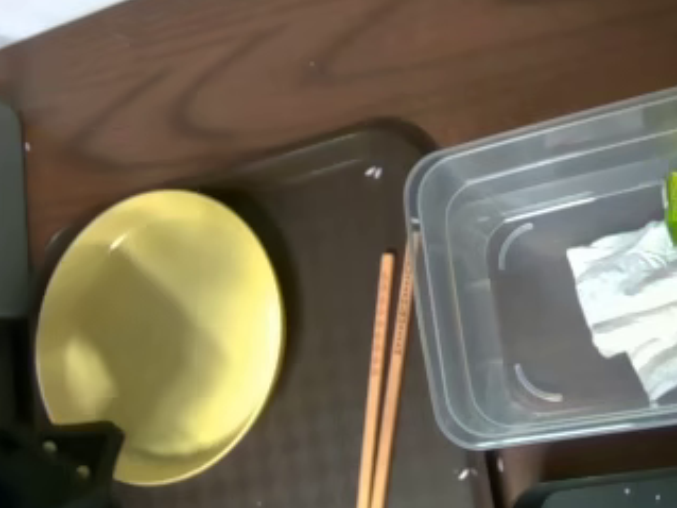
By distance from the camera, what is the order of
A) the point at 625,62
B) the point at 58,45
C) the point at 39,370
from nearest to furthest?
the point at 625,62 → the point at 39,370 → the point at 58,45

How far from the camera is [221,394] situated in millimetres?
450

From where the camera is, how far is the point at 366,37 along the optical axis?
0.458 meters

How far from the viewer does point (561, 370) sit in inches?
14.07

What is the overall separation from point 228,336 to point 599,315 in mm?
236

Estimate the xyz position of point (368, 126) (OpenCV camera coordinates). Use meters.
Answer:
(0.021, -0.080, 0.442)

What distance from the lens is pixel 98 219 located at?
0.499 meters

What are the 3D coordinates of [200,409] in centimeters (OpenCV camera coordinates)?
(-8.5, 9.9, 45.4)

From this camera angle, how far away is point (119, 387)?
485mm

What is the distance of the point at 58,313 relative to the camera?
503 mm

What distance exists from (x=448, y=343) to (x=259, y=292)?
0.181m

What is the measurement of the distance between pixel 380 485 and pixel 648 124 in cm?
24.3

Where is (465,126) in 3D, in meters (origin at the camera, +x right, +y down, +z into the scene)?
(0.078, -0.077, 0.415)

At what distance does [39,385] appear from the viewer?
0.507 m

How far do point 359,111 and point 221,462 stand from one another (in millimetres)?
237

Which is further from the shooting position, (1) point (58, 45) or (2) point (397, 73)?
(1) point (58, 45)

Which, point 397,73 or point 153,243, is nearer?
point 397,73

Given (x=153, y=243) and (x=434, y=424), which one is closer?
(x=434, y=424)

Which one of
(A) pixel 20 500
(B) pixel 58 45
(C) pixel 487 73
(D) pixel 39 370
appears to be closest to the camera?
(A) pixel 20 500

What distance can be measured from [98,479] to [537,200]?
28.0 cm

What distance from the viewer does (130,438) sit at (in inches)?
18.64

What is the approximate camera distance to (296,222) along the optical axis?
0.452m

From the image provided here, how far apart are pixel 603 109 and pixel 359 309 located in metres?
0.191
